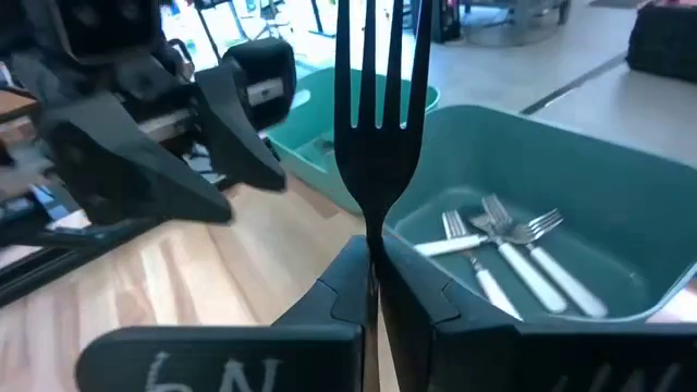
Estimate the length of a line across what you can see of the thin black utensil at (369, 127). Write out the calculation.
True size ≈ 2.4 cm
Edges: (335, 125), (422, 130)
Size in pixels = √((422 − 335)² + (130 − 125)²) = 87 px
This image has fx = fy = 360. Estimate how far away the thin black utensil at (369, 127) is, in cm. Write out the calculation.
Depth = focal length × true size / size in pixels = 360 × 2.4 / 87 = 9.9 cm
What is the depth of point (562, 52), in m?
2.61
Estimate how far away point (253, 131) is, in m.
0.17
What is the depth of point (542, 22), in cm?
308.9
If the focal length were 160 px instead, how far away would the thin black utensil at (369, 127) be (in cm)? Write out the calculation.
Depth = focal length × true size / size in pixels = 160 × 2.4 / 87 = 4.4 cm
